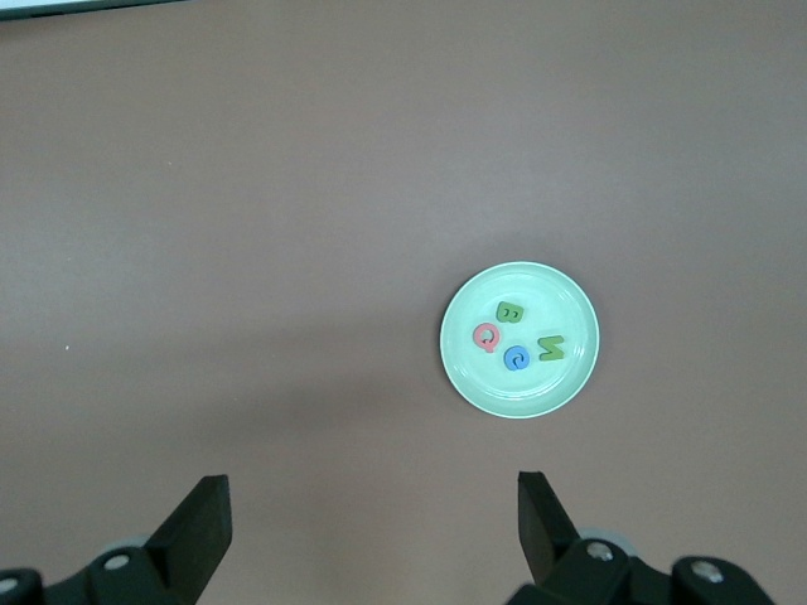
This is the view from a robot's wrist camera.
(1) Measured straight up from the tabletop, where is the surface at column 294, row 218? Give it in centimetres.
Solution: 0.0 cm
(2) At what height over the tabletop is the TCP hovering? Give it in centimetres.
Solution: 46.8 cm
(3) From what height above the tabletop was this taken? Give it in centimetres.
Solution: 62.6 cm
